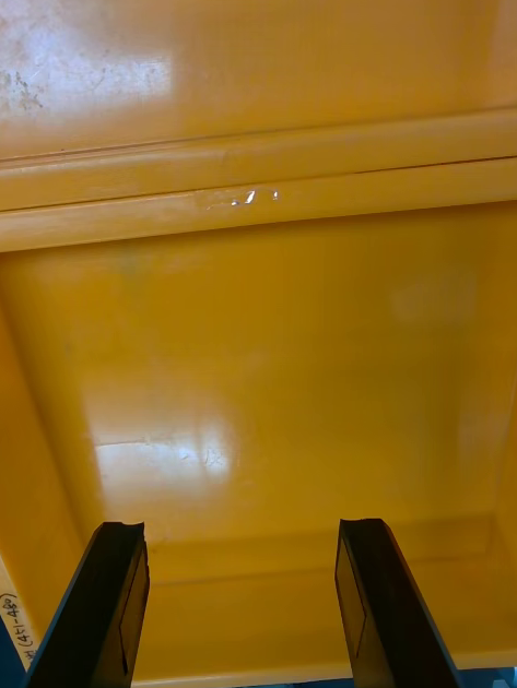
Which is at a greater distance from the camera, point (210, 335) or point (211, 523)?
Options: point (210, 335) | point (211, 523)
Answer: point (211, 523)
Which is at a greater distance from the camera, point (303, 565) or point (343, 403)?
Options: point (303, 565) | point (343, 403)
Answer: point (303, 565)
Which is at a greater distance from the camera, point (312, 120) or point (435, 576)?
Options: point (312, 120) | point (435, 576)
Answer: point (435, 576)
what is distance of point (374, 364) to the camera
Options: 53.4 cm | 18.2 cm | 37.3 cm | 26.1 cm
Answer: 26.1 cm
